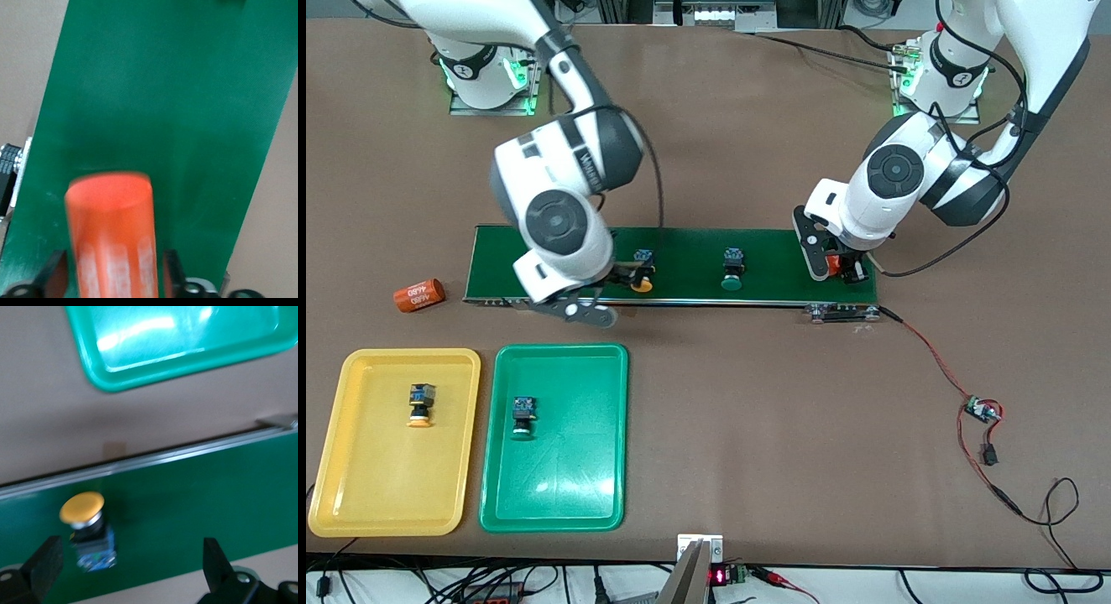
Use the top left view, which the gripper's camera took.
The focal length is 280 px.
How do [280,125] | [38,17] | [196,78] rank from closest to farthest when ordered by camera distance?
[196,78]
[38,17]
[280,125]

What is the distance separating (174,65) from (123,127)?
1.92 inches

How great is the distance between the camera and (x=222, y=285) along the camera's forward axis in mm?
196

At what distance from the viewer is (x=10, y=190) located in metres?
0.198

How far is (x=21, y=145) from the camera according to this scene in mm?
237

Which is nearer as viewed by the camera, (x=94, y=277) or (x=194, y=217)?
(x=94, y=277)

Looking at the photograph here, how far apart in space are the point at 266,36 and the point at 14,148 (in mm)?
188

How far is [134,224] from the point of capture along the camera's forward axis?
0.427 ft

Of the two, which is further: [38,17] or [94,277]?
[38,17]

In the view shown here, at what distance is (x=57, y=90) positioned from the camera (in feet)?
0.552

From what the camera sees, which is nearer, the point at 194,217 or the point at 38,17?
the point at 194,217

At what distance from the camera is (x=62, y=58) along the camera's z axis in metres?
0.167

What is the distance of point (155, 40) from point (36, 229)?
0.140 metres

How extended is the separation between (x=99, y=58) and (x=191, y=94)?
0.198 feet

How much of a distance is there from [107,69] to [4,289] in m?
0.158

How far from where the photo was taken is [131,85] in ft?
0.567

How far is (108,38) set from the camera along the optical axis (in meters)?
0.168

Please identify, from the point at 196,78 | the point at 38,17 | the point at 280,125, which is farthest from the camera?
the point at 280,125

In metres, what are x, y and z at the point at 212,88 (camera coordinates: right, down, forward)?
(0.039, -0.038, 0.178)

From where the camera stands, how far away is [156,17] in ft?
0.559

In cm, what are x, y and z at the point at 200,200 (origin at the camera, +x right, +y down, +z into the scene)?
(3.3, 3.4, 18.5)

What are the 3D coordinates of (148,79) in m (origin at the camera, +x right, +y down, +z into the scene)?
(0.000, -0.042, 0.174)

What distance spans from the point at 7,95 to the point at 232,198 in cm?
19.5
